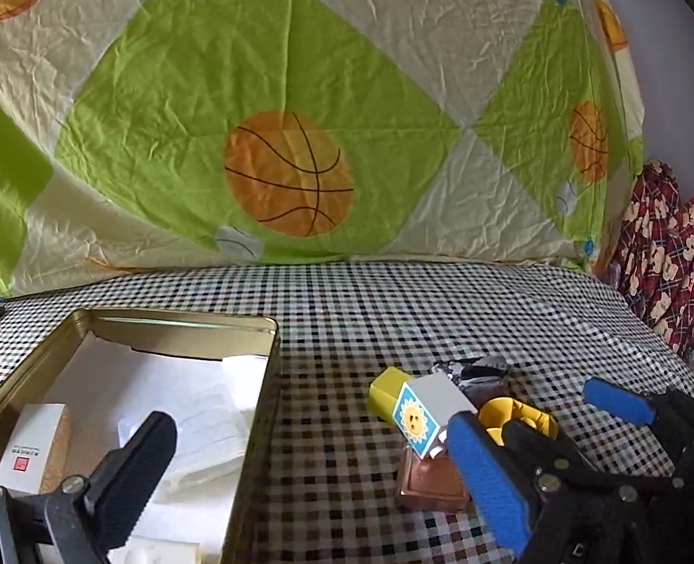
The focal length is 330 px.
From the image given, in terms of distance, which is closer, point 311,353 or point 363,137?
point 311,353

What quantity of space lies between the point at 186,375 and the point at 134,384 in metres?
0.045

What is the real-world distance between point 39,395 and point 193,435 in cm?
15.3

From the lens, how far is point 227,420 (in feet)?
0.567

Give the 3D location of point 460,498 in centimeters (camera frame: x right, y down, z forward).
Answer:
(6.7, 11.6, 14.5)

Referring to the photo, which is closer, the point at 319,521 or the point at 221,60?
the point at 319,521

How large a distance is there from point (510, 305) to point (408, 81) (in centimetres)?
31.1

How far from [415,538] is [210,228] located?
0.387 metres

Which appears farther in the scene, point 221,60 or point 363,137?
point 363,137

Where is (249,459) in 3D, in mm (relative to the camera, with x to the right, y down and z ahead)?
(-44, 81, 129)

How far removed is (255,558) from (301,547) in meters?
0.025

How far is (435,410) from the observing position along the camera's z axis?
6.47 inches

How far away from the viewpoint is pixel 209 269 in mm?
424

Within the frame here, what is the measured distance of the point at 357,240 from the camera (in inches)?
17.12

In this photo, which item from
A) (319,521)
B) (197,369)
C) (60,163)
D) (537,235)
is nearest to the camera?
(319,521)

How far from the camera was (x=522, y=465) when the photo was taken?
0.071m

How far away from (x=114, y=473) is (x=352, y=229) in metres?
0.387

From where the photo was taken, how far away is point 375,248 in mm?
449

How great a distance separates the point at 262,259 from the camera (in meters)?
0.434

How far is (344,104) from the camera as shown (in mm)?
348

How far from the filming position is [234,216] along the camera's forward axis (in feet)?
1.240

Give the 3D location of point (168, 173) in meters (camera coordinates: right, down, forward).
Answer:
(-0.203, -0.134, 0.328)

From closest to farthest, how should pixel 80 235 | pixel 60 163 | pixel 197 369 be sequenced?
1. pixel 197 369
2. pixel 60 163
3. pixel 80 235
